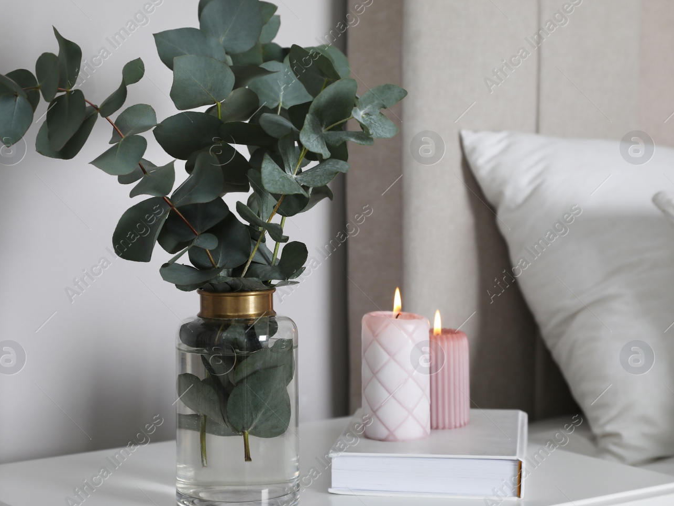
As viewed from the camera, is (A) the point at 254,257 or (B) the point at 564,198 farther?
(B) the point at 564,198

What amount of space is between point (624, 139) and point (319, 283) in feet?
2.26

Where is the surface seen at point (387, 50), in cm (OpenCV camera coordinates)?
(8, -34, 117)

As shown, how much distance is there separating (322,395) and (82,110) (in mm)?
691

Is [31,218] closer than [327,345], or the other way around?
[31,218]

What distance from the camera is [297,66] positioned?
0.70 meters

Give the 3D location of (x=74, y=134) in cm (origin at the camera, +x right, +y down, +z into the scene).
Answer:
(-28, -13, 75)

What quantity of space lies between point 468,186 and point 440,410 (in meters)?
0.48

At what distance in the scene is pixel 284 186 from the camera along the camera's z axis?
620mm

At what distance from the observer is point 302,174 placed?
2.15ft

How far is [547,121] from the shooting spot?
129cm

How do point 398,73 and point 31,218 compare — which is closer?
point 31,218

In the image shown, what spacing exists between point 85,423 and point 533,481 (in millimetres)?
613

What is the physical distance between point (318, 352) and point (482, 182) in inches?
15.8

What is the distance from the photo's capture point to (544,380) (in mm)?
1294

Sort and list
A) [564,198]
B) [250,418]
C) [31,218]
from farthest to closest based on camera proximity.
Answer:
[564,198] > [31,218] > [250,418]

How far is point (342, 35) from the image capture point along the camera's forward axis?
4.03 ft

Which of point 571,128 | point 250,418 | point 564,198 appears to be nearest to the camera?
point 250,418

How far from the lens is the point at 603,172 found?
1.14 meters

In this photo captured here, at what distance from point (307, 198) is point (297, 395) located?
198mm

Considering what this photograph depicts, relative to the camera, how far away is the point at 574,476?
0.81 meters

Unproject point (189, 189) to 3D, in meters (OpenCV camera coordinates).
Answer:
(-0.14, -0.06, 0.64)

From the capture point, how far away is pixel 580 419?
1.24 meters
